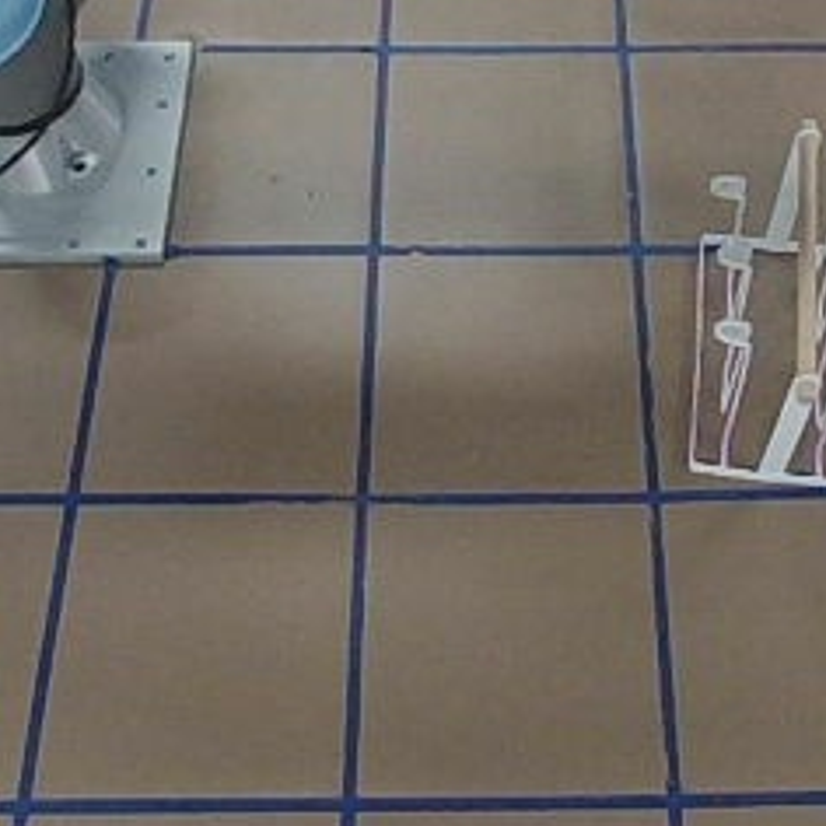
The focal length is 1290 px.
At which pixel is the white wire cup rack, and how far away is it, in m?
(768, 306), 1.145 m
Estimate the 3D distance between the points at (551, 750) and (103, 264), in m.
0.58
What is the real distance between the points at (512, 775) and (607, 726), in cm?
7.9
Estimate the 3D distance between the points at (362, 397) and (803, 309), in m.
0.39
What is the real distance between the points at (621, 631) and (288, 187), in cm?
51.6
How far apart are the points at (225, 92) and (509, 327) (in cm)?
38.3
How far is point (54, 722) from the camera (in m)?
0.97
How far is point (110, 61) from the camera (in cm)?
127.5
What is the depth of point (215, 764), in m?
0.96
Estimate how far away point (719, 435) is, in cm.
107.7
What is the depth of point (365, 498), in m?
1.06
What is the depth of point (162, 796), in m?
0.95
